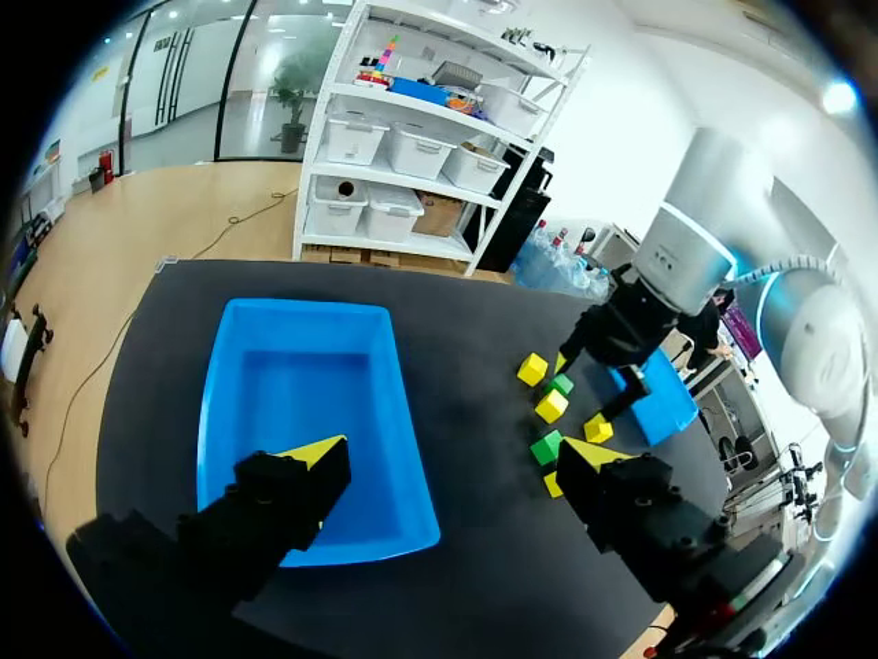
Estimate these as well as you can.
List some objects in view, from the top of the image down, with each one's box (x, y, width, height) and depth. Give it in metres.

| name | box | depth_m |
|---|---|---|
| white plastic storage box | [479, 84, 68, 55] | 1.119 |
| white plastic storage box | [325, 111, 65, 54] | 1.050 |
| white plastic storage box | [390, 122, 67, 58] | 1.186 |
| white plastic storage box | [443, 143, 67, 52] | 1.349 |
| white storage shelf | [311, 147, 190, 62] | 1.191 |
| white plastic storage box | [307, 176, 61, 60] | 1.288 |
| white plastic storage box | [365, 184, 59, 59] | 1.410 |
| clear plastic water bottle | [510, 220, 39, 61] | 2.000 |
| white storage shelf | [302, 221, 171, 41] | 1.799 |
| blue plastic tray | [196, 299, 244, 268] | 0.267 |
| blue plastic tray | [610, 349, 88, 97] | 0.395 |
| yellow cube | [517, 353, 30, 34] | 0.391 |
| green cube | [546, 373, 27, 24] | 0.393 |
| yellow cube | [535, 390, 33, 34] | 0.358 |
| yellow cube | [583, 413, 30, 30] | 0.363 |
| green cube | [531, 430, 31, 35] | 0.312 |

